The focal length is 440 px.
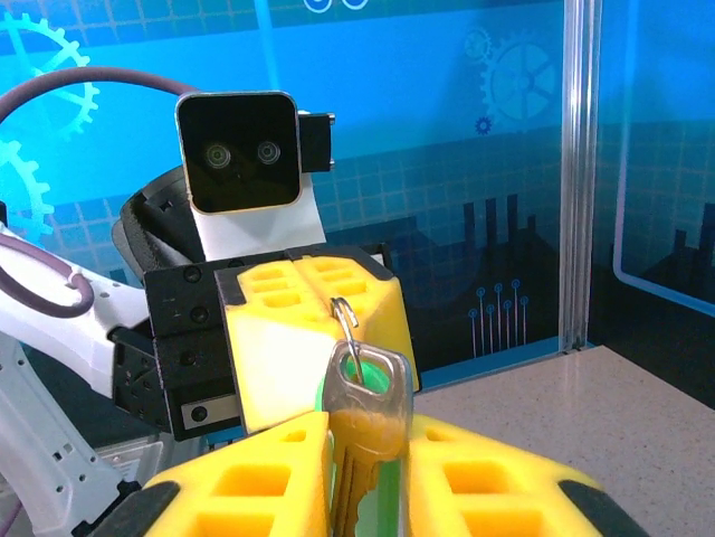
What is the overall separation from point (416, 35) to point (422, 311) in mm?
456

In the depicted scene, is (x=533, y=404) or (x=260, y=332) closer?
(x=260, y=332)

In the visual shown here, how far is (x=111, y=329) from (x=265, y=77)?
1.539ft

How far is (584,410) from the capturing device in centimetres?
66.3

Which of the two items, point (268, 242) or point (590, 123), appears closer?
point (268, 242)

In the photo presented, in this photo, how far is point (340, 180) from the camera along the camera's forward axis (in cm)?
69.6

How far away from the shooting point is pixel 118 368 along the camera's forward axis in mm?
272

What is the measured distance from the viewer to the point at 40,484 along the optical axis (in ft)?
1.20

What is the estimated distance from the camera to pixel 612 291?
781mm

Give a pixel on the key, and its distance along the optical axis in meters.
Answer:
[366, 386], 0.083 meters

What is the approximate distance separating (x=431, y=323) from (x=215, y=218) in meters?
0.68

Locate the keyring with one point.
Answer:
(385,471)

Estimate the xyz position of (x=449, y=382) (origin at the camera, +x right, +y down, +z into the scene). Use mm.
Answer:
(168, 202, 809)

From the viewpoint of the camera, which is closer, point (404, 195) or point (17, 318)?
point (17, 318)

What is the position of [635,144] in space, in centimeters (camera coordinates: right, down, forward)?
(43.2, -20.0, 67.7)

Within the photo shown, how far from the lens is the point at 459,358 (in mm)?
854

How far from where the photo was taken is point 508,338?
2.853ft

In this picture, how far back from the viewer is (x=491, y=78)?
70.9cm

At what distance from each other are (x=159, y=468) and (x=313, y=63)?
25.59 inches
